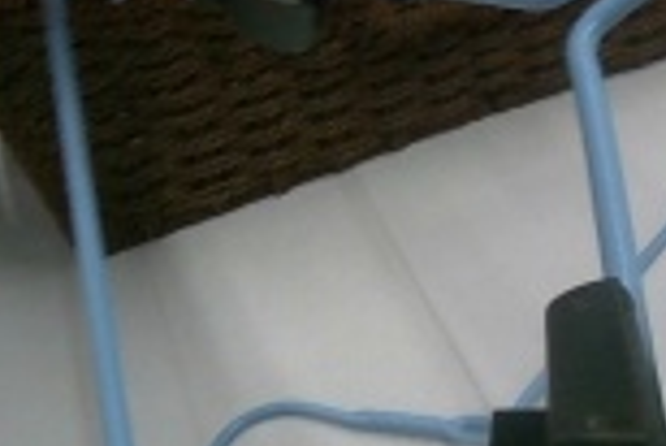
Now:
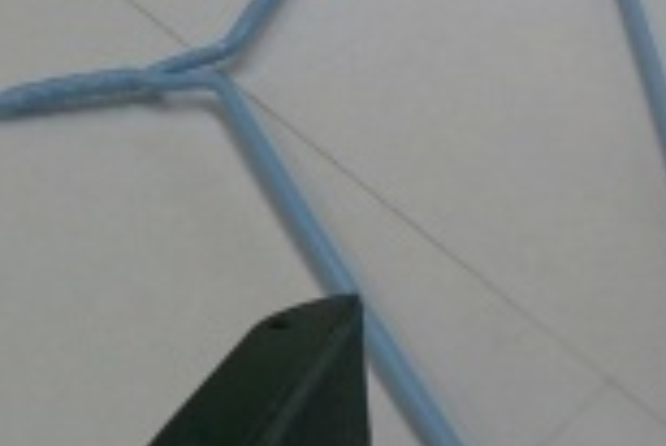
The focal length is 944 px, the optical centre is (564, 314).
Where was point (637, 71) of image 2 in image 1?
out of view
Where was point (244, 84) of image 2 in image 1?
hidden
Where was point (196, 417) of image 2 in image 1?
on the gripper
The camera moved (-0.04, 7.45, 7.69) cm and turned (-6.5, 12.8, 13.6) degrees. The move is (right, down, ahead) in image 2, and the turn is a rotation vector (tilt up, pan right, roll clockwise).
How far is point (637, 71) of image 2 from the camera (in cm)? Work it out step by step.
Match in image 1: out of view, so can't triangulate
Depth by eye: about 22.4 cm
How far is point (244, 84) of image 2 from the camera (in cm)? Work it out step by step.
Match in image 1: hidden, so can't triangulate
Depth by eye: about 22.7 cm
